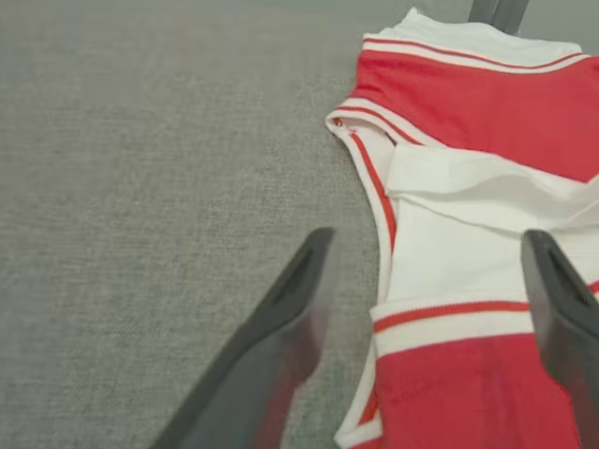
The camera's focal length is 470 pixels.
Question: Depth reading at pixel [514, 65]? Answer in inches. Number only.
Answer: 10.4

Question: How far off is pixel [102, 365] from whoever took this picture? Answer in inches. Number only.
Answer: 5.8

Question: Which would the camera see as farther away: pixel [538, 27] or pixel [394, 118]?
Answer: pixel [538, 27]

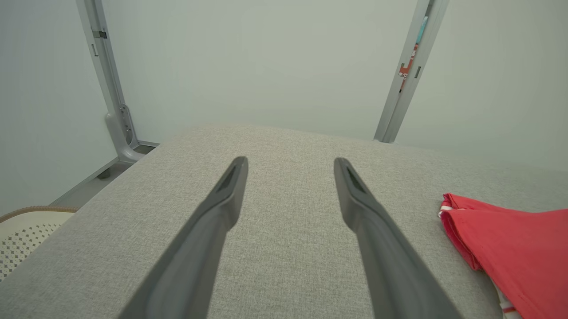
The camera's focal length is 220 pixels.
Question: Depth reading at pixel [512, 157]? Answer in inches. Number only.
Answer: 28.5

Question: How far off is pixel [407, 81] from whoever took this picture? Answer in inches. Number only.
Answer: 26.2

Question: Which would the camera see as farther away: pixel [391, 266] or pixel [263, 114]?
Answer: pixel [263, 114]

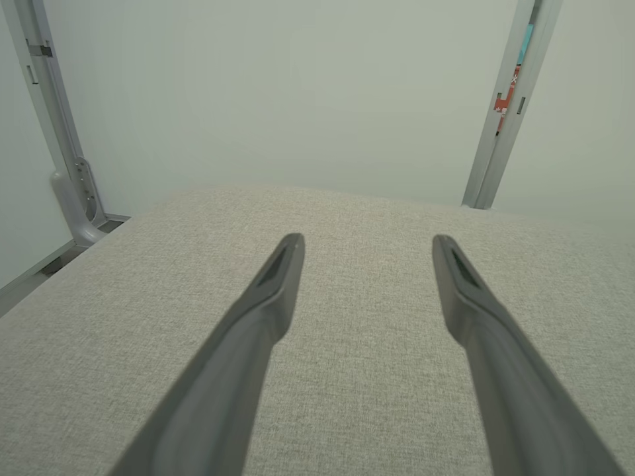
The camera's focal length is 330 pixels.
Question: Depth reading at pixel [616, 254]? Answer in inches. Number only.
Answer: 13.5

Question: How far off is pixel [67, 297] from whoever took this picture? Answer in inches. Number only.
Answer: 11.5

Question: Which would the camera see as farther away: pixel [163, 363] or pixel [360, 118]?
Answer: pixel [360, 118]

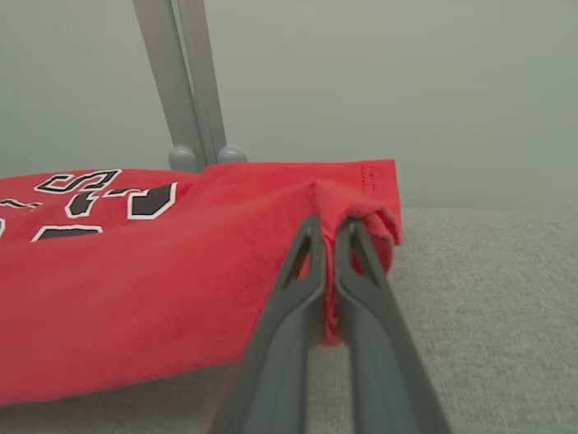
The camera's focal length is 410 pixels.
Question: Depth reading at pixel [64, 138]? Answer in inches. Number only.
Answer: 22.4

Question: How far off is pixel [395, 42] from whoever took this picture? Answer in inches. Number only.
Answer: 17.1

Question: Which would the camera see as farther away: pixel [546, 11] or pixel [546, 292]?
Answer: pixel [546, 11]

